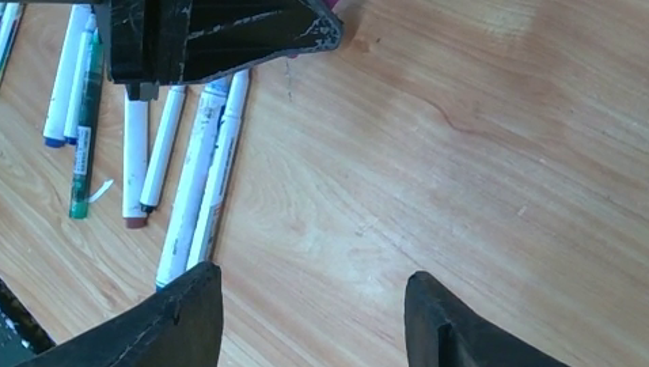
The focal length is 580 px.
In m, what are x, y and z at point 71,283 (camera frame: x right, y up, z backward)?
(-0.167, -0.066, -0.383)

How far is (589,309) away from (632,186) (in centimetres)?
4.7

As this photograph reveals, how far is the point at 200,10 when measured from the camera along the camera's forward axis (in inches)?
8.51

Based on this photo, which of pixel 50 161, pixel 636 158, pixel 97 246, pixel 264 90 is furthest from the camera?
pixel 50 161

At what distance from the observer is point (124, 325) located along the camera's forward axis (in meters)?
0.102

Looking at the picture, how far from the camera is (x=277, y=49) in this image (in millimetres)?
249

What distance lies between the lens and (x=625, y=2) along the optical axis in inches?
8.27

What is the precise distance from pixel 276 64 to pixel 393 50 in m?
0.065

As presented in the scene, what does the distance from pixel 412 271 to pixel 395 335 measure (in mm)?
30

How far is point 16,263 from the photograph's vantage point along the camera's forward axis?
419 millimetres

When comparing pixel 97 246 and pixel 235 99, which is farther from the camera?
pixel 97 246

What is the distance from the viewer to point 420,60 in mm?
253

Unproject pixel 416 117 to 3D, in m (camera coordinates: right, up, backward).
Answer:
(0.040, 0.028, -0.253)

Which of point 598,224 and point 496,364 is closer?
point 496,364

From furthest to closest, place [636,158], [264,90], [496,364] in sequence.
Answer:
[264,90] → [636,158] → [496,364]

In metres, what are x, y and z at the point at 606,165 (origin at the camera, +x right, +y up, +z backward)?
(0.103, 0.007, -0.211)

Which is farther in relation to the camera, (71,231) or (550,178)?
(71,231)

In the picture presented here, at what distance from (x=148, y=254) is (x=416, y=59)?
19.3cm

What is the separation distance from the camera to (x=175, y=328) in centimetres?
10.4

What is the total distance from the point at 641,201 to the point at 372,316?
4.72 inches

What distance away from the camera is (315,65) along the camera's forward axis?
0.283m

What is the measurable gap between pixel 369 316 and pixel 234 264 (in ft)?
0.274

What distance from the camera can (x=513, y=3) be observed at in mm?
232
